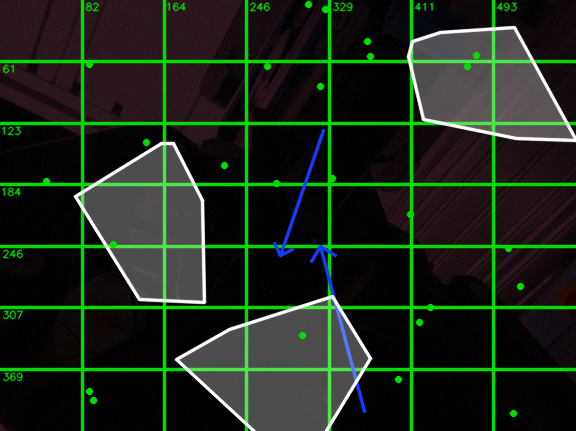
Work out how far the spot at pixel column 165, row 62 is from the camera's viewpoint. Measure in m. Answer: Approximately 0.426 m
